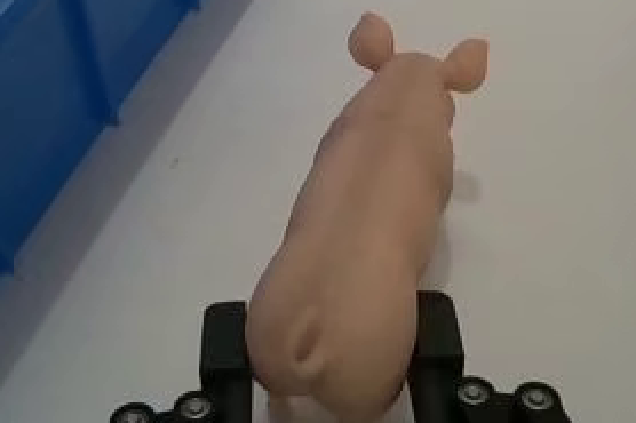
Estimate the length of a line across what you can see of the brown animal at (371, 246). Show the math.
True span ~ 2.8 cm
Edges: (289, 225), (429, 261)
Span in the image = sqrt((429 - 289)**2 + (261 - 225)**2) = 145 px
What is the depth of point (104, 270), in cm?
20.6
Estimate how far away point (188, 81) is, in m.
0.244
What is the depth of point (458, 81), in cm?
20.2
